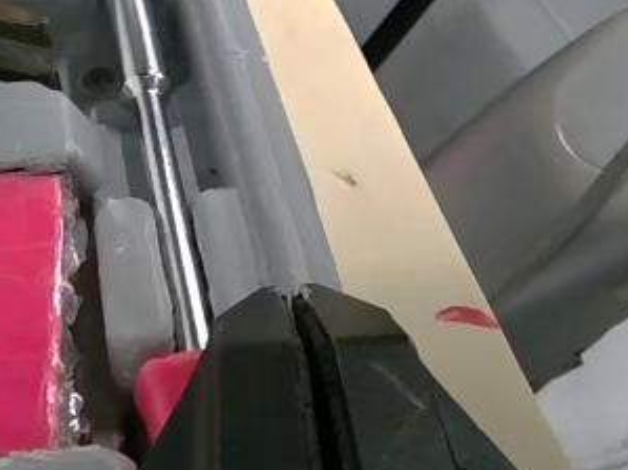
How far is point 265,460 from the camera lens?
0.066 meters

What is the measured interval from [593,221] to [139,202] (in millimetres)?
192

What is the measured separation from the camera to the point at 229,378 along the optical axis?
7.6cm

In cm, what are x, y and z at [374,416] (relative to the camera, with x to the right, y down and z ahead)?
(0.5, 1.5, 7.2)

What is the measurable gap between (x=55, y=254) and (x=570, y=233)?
20.5 centimetres

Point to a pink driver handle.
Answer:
[164,393]

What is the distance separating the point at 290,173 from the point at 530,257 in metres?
0.177

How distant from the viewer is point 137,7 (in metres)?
0.149

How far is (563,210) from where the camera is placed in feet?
0.922

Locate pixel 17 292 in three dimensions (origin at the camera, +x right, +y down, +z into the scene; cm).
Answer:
(-3.9, 0.8, 10.8)

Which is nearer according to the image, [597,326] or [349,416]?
[349,416]

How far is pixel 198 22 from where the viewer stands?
0.149 metres

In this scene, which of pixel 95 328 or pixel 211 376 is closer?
pixel 211 376

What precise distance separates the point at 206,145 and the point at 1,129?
3.3cm

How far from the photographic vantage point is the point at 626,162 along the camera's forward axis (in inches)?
10.59

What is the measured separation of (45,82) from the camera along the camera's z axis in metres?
0.139

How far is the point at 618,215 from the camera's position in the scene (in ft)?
0.903

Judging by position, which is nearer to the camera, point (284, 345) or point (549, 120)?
point (284, 345)
